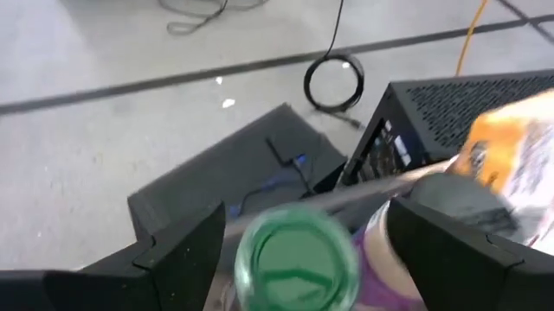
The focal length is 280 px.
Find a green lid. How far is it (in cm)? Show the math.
Position in the image: (295, 258)
Edge pixels: (235, 256), (357, 256)
Size in the image = 357 − 235 = 122 px
Actual size ≈ 4.2 cm
Depth = focal length × actual size ÷ size in the image = 280 × 4.2 ÷ 122 = 9.6 cm
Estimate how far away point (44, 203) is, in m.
1.09
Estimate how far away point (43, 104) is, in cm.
135.2
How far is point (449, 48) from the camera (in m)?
1.75
